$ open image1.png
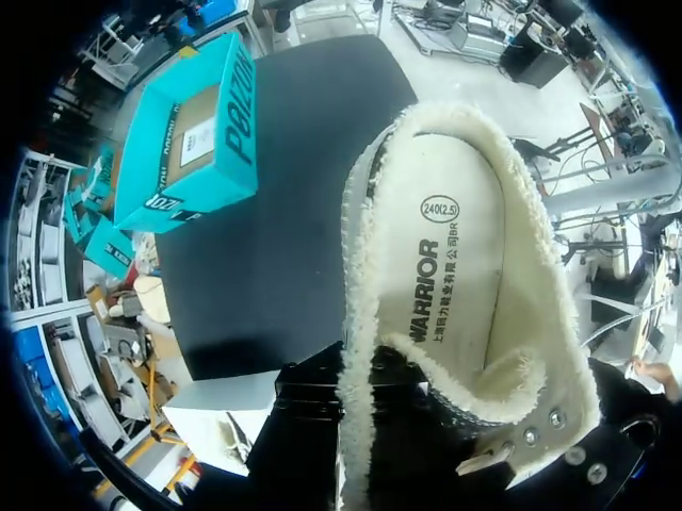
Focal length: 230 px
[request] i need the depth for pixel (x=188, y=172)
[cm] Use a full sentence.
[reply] The estimated depth of pixel (x=188, y=172) from the camera is 39.4 cm.
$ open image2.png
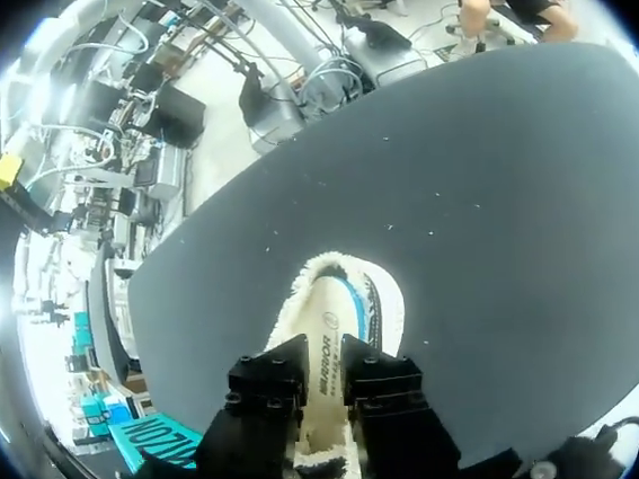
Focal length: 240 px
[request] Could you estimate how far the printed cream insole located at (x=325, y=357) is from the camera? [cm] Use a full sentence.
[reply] The depth of the printed cream insole located at (x=325, y=357) is 11.7 cm.
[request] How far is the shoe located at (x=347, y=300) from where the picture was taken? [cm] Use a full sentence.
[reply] From the viewpoint of this photo, the shoe located at (x=347, y=300) is 12.7 cm away.
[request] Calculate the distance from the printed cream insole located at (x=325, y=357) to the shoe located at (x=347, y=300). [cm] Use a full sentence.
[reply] The distance of the printed cream insole located at (x=325, y=357) from the shoe located at (x=347, y=300) is about 3.4 cm.
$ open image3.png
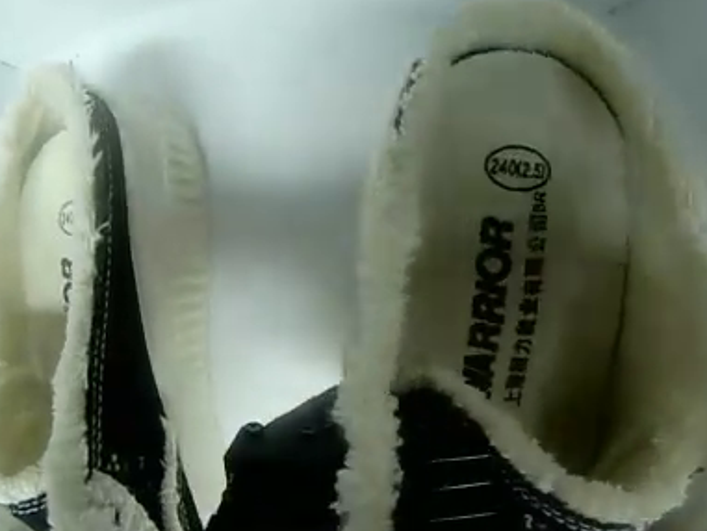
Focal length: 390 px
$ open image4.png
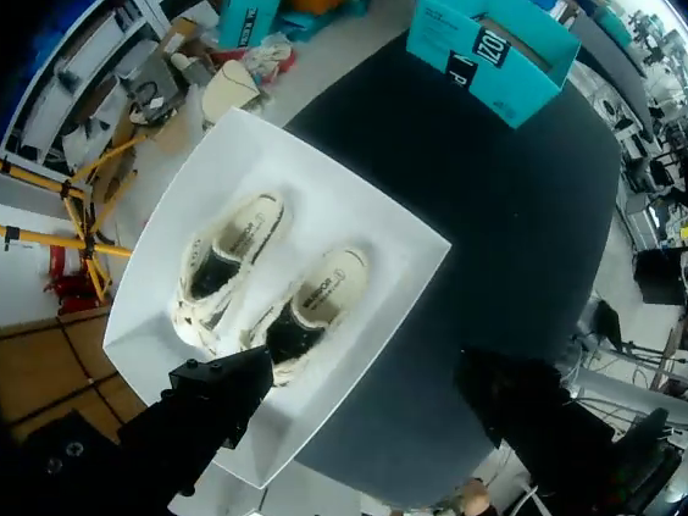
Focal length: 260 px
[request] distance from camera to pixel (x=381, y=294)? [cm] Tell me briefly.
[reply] Looking through the camera, pixel (x=381, y=294) is about 37.1 cm away.
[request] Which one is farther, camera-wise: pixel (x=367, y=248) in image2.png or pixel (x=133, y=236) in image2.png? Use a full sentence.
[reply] Between pixel (x=367, y=248) in image2.png and pixel (x=133, y=236) in image2.png, the more distant from the lens is pixel (x=133, y=236) in image2.png.
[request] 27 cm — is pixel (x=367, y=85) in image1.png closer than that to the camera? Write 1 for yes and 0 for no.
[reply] 0
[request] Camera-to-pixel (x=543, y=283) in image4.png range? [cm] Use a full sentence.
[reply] Along the camera's viewing axis, pixel (x=543, y=283) in image4.png is 37.3 cm out.
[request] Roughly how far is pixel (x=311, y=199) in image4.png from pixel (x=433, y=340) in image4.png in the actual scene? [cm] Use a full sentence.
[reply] The 3D distance between pixel (x=311, y=199) in image4.png and pixel (x=433, y=340) in image4.png comes to 28.5 cm.
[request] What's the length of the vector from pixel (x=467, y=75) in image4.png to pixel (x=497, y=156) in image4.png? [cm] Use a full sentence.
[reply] The 3D distance between pixel (x=467, y=75) in image4.png and pixel (x=497, y=156) in image4.png comes to 17.1 cm.
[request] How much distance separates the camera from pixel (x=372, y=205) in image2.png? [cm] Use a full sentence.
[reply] Looking through the camera, pixel (x=372, y=205) in image2.png is about 18.7 cm away.
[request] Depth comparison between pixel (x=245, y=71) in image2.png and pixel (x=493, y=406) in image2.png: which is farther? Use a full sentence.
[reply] Between pixel (x=493, y=406) in image2.png and pixel (x=245, y=71) in image2.png, the one that lies farther from the camera is pixel (x=245, y=71) in image2.png.
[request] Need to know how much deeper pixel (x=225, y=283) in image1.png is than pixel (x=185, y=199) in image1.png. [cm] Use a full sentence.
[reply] The depth gap between pixel (x=185, y=199) in image1.png and the farther pixel (x=225, y=283) in image1.png is 11.1 cm.
